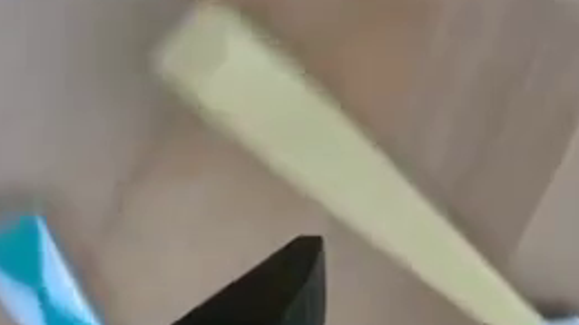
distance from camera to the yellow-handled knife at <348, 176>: 17 cm
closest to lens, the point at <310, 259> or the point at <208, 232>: the point at <310, 259>
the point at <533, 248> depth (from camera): 17 cm
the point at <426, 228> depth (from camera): 17 cm
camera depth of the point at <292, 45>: 16 cm
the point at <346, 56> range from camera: 16 cm
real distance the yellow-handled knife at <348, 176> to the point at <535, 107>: 5 cm
